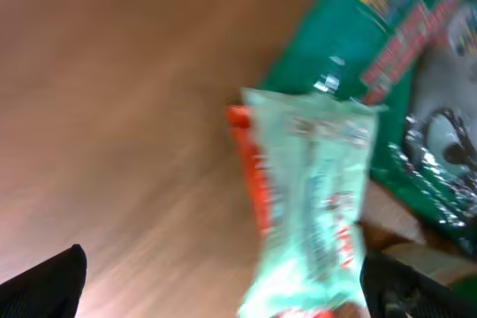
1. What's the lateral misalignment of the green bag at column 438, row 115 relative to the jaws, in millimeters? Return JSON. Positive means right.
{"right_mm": 146}
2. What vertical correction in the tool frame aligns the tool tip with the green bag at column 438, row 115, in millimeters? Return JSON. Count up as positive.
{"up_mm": 17}
